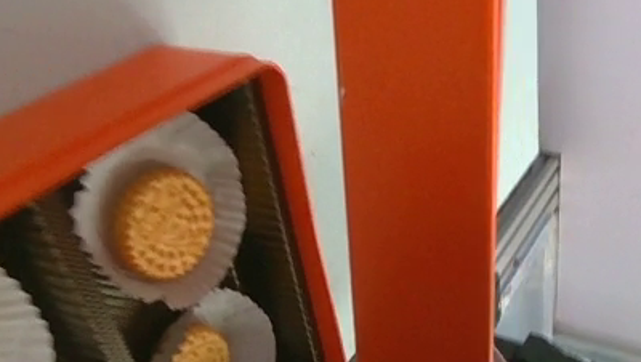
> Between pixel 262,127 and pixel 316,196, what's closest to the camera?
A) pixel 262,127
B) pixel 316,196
A
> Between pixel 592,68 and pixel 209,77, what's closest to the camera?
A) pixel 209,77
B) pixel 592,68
A
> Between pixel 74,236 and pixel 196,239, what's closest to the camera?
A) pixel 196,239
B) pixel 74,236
B
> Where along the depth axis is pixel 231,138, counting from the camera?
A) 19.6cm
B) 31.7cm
B
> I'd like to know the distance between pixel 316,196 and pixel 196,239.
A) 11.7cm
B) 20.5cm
A
